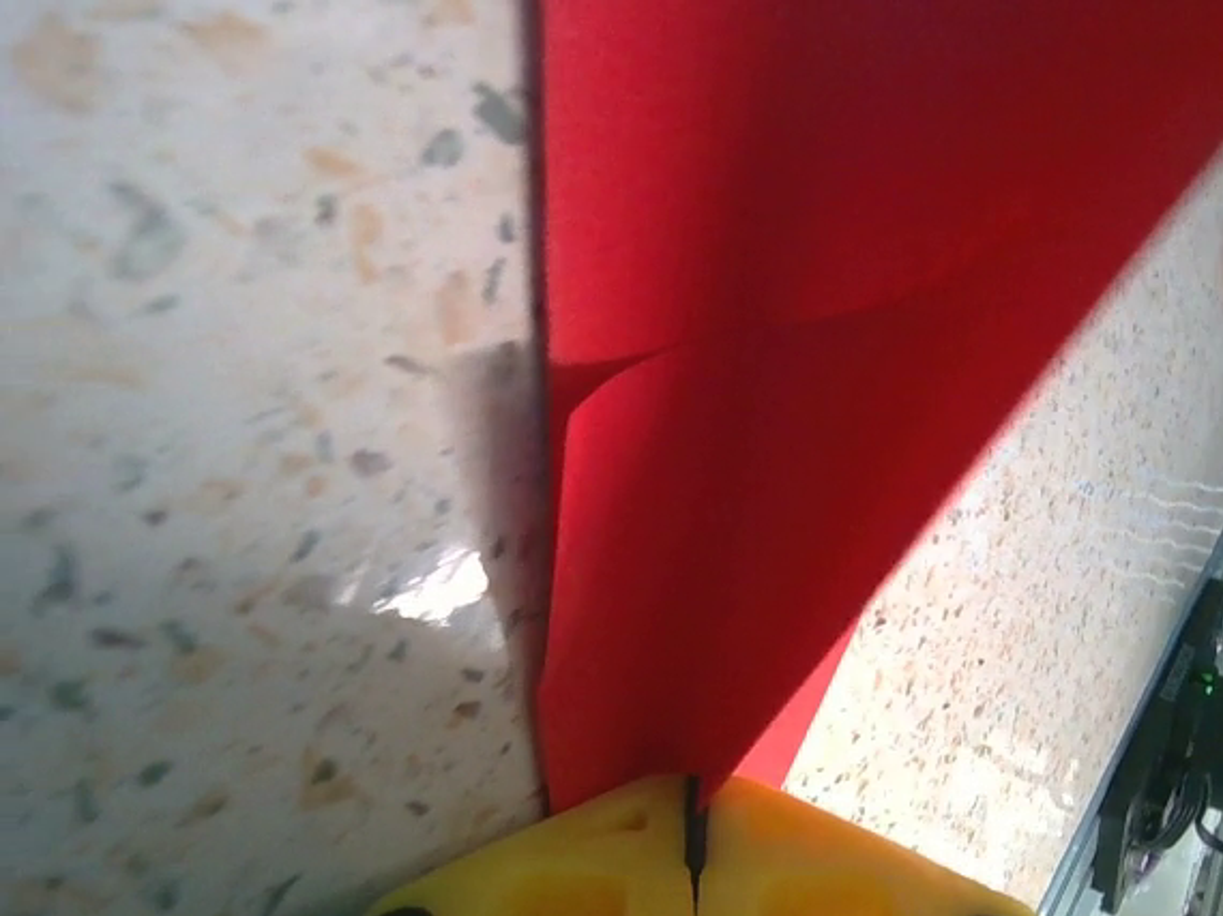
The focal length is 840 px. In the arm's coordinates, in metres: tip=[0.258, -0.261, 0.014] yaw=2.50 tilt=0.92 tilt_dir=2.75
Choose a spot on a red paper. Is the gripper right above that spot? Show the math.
Red paper: at (837, 219)
Going straight down, the gripper lands at: (658, 800)
Error right in the image ≈ 0.011 m
Error up in the image ≈ 0.063 m
Image right, in the arm's axes = (cos(yaw), sin(yaw)) = (cos(2.50), sin(2.50)) = (-0.801, 0.598)
Image up, in the arm's axes = (-sin(yaw), cos(yaw)) = (-0.598, -0.801)
Move = error right · image right + error up · image up = 0.011 · (-0.801, 0.598) + 0.063 · (-0.598, -0.801) = (-0.046, -0.044) m
New position = tip + move = (0.258, -0.261) + (-0.046, -0.044) = (0.212, -0.305) m
Length of the move = √((-0.046)² + (-0.044)²) = 0.064 m
Lined up (within 0.02 m)? 0.064 ≥ 0.02, so no
